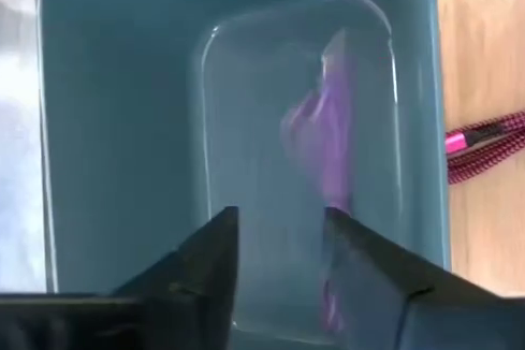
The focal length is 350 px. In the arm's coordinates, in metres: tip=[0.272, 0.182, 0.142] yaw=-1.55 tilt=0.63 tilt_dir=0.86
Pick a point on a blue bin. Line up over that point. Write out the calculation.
Blue bin: at (104, 130)
Spot straight below the gripper: (372, 203)
Offset right in the picture ≈ -0.144 m
Offset up in the picture ≈ 0.048 m
Picture right, in the arm's axes = (cos(yaw), sin(yaw)) = (cos(-1.55), sin(-1.55)) = (0.021, -1.000)
Picture up, in the arm's axes = (-sin(yaw), cos(yaw)) = (1.000, 0.021)
Move = offset right × picture right + offset up × picture up = -0.144 × (0.021, -1.000) + 0.048 × (1.000, 0.021) = (0.045, 0.145) m
Goal = tip + move = (0.272, 0.182) + (0.045, 0.145) = (0.317, 0.327) m
Distance to move = √(0.045² + 0.145²) = 0.152 m
Lined up to begin with (within 0.02 m)? 0.152 ≥ 0.02, so no
